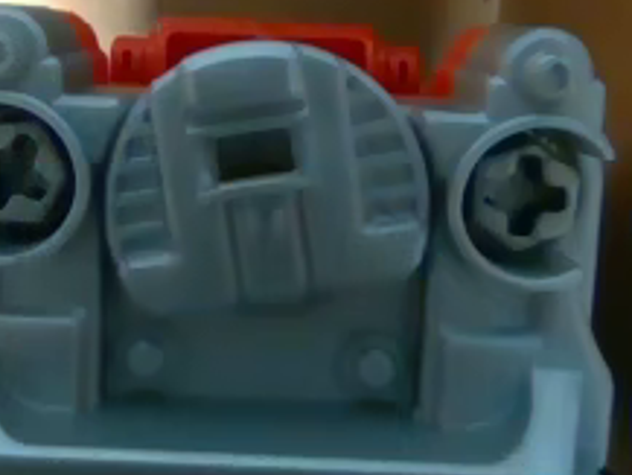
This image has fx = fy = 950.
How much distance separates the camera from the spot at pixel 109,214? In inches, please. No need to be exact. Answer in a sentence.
The depth of the spot at pixel 109,214 is 3 in.
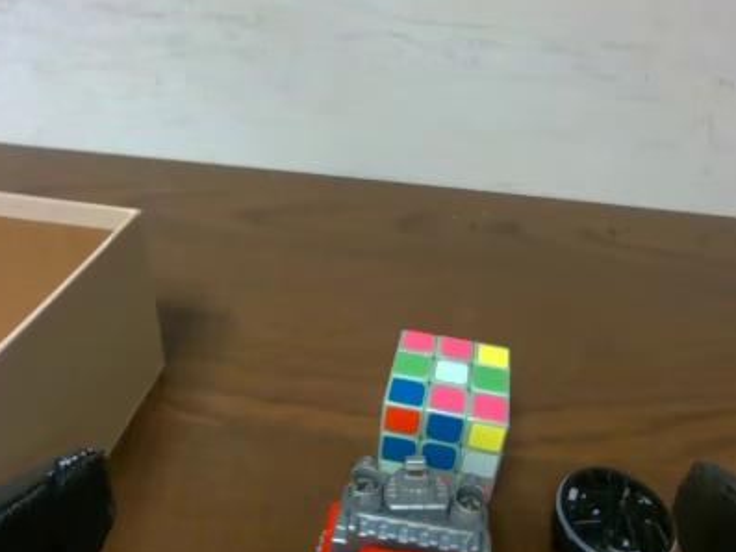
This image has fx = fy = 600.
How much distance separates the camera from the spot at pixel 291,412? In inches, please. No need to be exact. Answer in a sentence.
The depth of the spot at pixel 291,412 is 13 in.
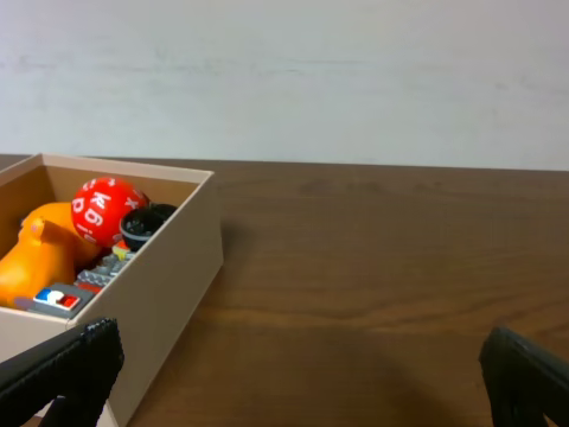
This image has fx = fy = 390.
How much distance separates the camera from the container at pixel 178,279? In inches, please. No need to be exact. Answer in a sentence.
The depth of the container at pixel 178,279 is 12 in.
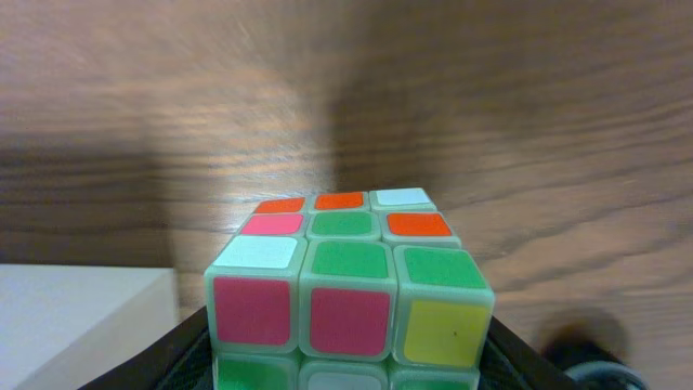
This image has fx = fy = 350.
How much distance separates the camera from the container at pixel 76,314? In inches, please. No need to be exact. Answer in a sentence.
The depth of the container at pixel 76,314 is 6 in.
